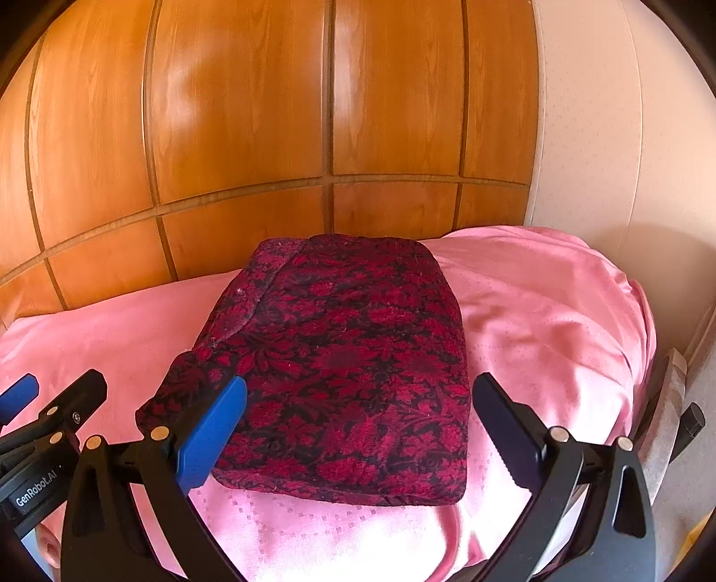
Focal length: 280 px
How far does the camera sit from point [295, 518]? 6.3 inches
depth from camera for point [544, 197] 35.2 inches
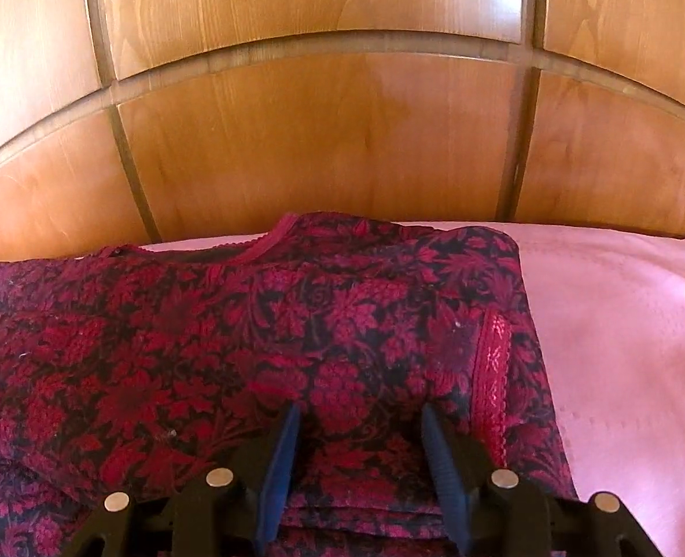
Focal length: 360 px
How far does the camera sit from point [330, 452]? 3.8 inches
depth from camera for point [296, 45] 9.6 inches
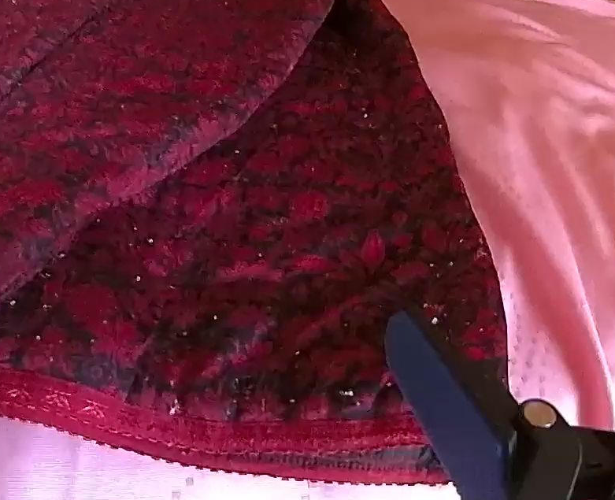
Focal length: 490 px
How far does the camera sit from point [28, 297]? 5.8 inches
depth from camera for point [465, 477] 3.2 inches
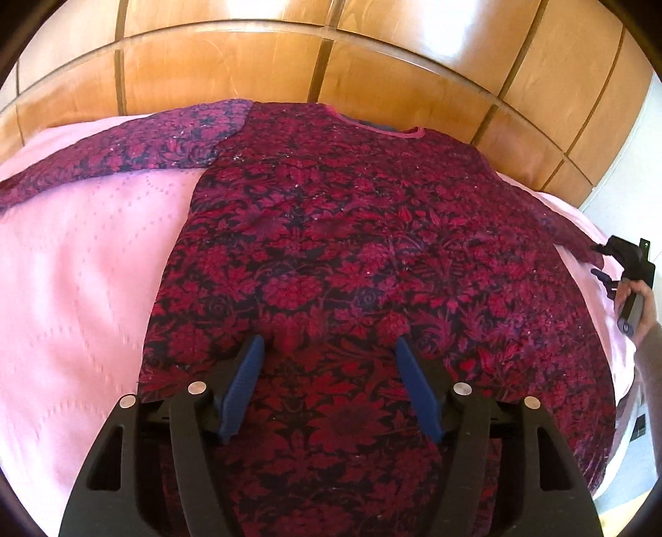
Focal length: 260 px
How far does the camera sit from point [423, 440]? 3.4 inches
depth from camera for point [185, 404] 2.4 inches
